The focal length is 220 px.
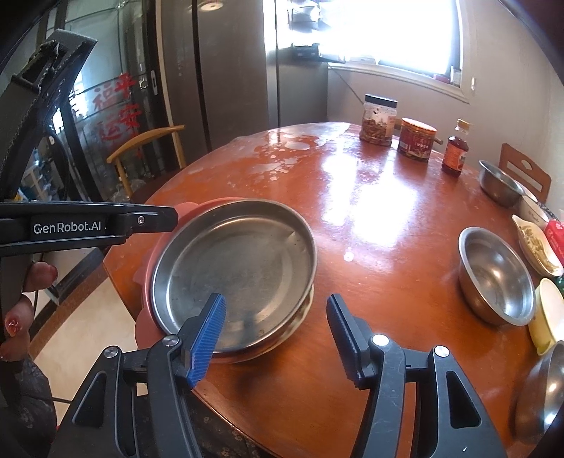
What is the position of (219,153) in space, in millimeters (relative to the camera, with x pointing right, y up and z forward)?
(-134, 199, 455)

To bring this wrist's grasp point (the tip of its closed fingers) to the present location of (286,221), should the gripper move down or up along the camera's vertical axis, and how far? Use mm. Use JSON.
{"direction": "up", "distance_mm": 53}

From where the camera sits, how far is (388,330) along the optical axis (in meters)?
0.161

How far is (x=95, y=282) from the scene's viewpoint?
1.075 meters

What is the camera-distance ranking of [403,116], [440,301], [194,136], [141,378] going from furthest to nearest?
[194,136]
[403,116]
[440,301]
[141,378]

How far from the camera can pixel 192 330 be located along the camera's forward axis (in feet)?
0.276

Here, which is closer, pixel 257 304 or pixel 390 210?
pixel 257 304

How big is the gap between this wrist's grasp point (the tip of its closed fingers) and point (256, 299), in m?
0.034

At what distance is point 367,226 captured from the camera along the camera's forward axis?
262 mm

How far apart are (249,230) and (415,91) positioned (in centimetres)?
138.9

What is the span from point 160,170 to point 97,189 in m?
0.576

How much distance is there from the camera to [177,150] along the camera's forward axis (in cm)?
118.2

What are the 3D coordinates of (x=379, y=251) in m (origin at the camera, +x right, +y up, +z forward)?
(0.116, -0.013, 0.230)

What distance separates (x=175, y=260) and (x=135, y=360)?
0.422ft

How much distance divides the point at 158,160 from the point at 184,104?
0.583 meters

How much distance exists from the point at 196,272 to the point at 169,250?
33 millimetres

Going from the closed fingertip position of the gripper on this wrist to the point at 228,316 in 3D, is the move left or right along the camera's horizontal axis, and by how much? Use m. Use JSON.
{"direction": "left", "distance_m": 0.038}

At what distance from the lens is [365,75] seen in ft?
3.236

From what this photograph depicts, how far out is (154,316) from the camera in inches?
5.40

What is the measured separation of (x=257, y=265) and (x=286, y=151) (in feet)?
1.140

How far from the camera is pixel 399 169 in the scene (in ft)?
1.306

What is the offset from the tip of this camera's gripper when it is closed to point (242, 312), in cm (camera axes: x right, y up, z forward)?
(-2.8, -1.7, 2.3)

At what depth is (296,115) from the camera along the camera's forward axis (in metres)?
1.012

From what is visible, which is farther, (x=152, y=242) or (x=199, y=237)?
(x=152, y=242)

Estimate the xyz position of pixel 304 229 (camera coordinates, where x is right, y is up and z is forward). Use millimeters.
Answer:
(20, 8, 167)

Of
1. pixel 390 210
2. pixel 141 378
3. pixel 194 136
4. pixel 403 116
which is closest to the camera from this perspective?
pixel 141 378

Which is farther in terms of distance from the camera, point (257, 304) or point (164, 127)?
point (164, 127)
